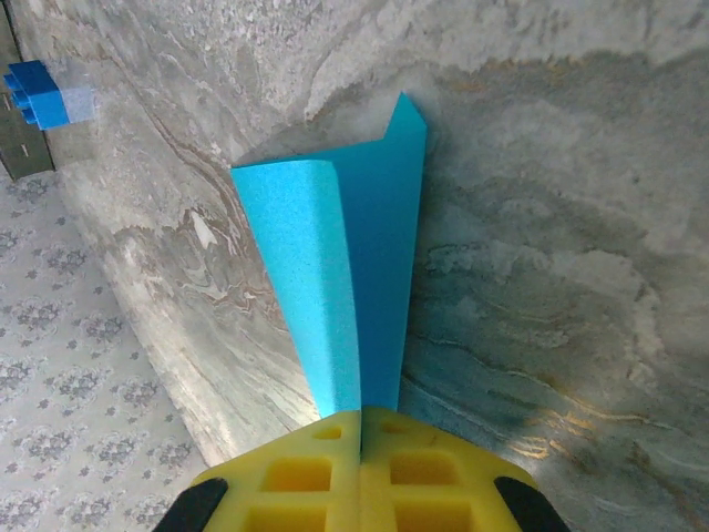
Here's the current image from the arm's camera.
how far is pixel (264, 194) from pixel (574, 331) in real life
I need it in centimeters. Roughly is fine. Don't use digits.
Nine centimetres
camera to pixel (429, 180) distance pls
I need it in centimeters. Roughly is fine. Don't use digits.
Eight centimetres
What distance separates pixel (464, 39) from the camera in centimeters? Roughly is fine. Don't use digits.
Six centimetres
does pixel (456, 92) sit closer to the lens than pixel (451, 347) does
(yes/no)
Yes
